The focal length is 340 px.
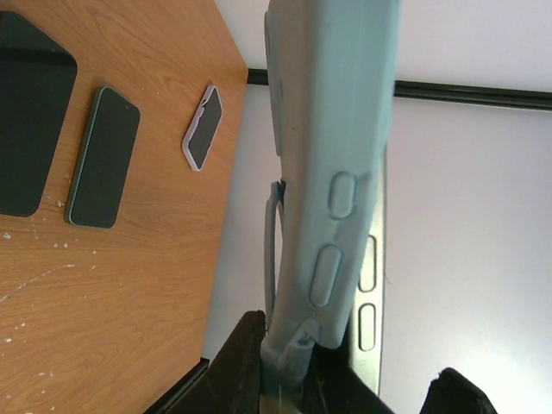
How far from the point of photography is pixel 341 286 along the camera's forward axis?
0.179ft

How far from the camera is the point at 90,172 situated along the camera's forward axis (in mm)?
344

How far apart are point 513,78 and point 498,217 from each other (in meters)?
0.30

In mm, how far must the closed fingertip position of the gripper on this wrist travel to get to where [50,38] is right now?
312

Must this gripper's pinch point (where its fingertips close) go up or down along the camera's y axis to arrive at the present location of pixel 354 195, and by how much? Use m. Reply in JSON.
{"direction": "up", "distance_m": 0.037}

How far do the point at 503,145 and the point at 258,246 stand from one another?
615mm

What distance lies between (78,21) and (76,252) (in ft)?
0.74

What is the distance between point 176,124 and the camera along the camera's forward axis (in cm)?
51.6

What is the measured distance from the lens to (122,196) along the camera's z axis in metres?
0.41

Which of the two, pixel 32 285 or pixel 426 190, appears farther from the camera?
pixel 426 190

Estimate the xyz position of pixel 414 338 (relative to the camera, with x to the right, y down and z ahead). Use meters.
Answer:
(0.319, 0.295, 0.757)

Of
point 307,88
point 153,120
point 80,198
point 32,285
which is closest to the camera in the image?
point 307,88

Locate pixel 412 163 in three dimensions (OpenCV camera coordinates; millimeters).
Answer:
(329, -105, 794)

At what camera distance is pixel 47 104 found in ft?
0.93

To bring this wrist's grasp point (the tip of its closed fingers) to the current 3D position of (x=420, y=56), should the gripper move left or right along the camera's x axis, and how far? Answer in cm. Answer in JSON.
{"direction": "right", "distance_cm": 29.7}

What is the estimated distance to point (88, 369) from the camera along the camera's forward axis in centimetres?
39.6

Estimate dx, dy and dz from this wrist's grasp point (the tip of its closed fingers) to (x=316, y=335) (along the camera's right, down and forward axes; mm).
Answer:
(6, -13, -38)

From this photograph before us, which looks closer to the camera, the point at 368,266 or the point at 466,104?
the point at 368,266

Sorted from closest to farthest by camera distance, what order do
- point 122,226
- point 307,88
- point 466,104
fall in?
point 307,88
point 122,226
point 466,104

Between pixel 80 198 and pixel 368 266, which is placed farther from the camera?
pixel 80 198

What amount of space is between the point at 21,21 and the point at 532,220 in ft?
3.02

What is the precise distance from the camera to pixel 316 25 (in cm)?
4.3

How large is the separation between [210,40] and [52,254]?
440 millimetres

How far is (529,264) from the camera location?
73.0cm

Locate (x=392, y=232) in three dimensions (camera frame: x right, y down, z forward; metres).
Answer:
(0.279, 0.057, 0.786)

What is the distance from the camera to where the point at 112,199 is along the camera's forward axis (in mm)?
383

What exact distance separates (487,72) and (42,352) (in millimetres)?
877
